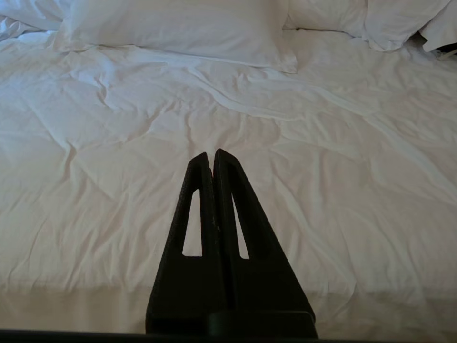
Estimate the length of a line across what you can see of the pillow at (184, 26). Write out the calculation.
True size: about 73.3 cm
Endpoints: (68, 16), (282, 36)
Apparent size = sqrt((282 - 68)^2 + (36 - 16)^2) = 215 px
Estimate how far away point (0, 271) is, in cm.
47.5
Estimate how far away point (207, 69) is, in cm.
90.8
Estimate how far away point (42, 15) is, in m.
1.150
